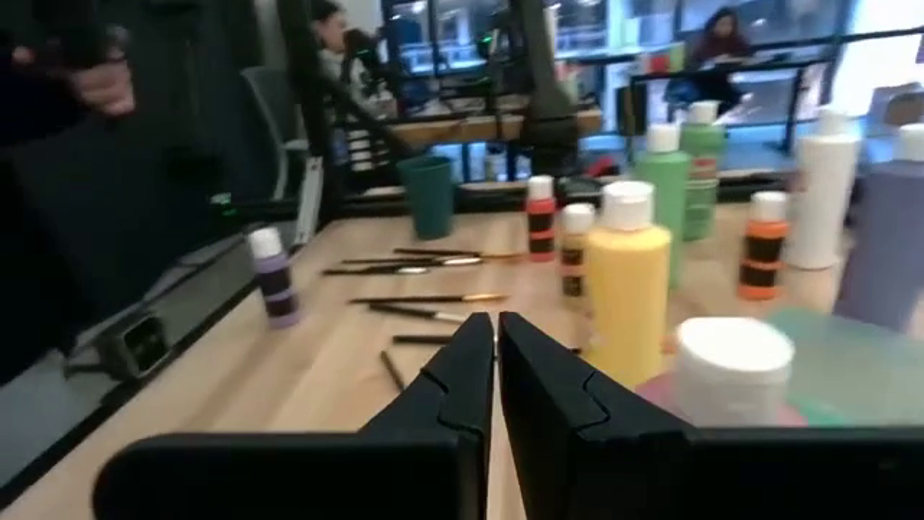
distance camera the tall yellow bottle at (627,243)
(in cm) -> 26.0cm.
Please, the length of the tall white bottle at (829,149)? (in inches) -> 6.4in.
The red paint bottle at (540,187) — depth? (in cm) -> 54.2cm.
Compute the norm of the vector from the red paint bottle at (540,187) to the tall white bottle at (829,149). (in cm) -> 27.9cm.
